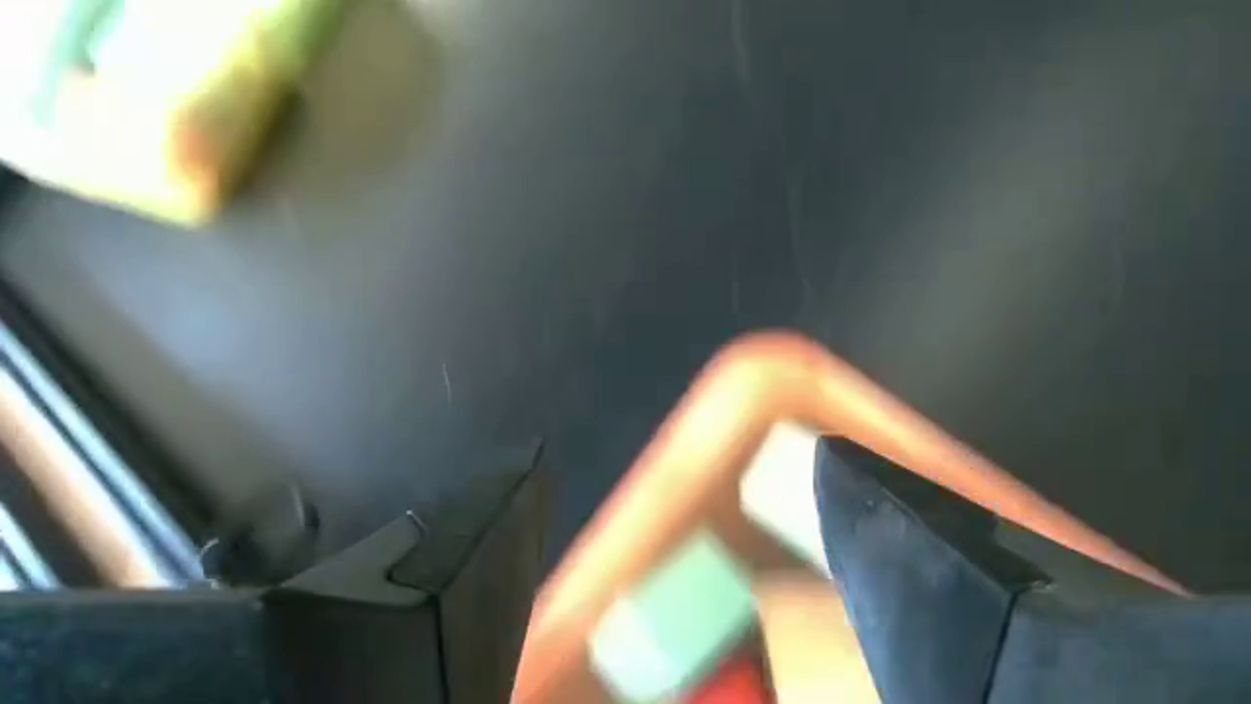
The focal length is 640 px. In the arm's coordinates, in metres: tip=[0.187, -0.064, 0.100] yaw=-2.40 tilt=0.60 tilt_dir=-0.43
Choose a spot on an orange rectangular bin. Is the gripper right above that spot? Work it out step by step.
Orange rectangular bin: at (784, 372)
Going straight down, the gripper lands at: (744, 476)
Error right in the image ≈ 0.015 m
Error up in the image ≈ 0.034 m
Image right, in the arm's axes = (cos(yaw), sin(yaw)) = (cos(-2.40), sin(-2.40)) = (-0.737, -0.675)
Image up, in the arm's axes = (-sin(yaw), cos(yaw)) = (0.675, -0.737)
Move = error right × image right + error up × image up = 0.015 × (-0.737, -0.675) + 0.034 × (0.675, -0.737) = (0.012, -0.035) m
Goal = tip + move = (0.187, -0.064) + (0.012, -0.035) = (0.199, -0.099) m
Distance to move = √(0.012² + (-0.035)²) = 0.037 m
Lined up (within 0.02 m)? 0.037 ≥ 0.02, so no
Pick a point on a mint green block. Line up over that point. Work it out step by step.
Mint green block: at (675, 607)
Going straight down, the gripper lands at: (744, 476)
Error right in the image ≈ -0.024 m
Error up in the image ≈ -0.042 m
Image right, in the arm's axes = (cos(yaw), sin(yaw)) = (cos(-2.40), sin(-2.40)) = (-0.737, -0.675)
Image up, in the arm's axes = (-sin(yaw), cos(yaw)) = (0.675, -0.737)
Move = error right × image right + error up × image up = -0.024 × (-0.737, -0.675) + (-0.042) × (0.675, -0.737) = (-0.011, 0.047) m
Goal = tip + move = (0.187, -0.064) + (-0.011, 0.047) = (0.176, -0.017) m
Distance to move = √((-0.011)² + 0.047²) = 0.048 m
Lined up to begin with (within 0.02 m)? 0.048 ≥ 0.02, so no
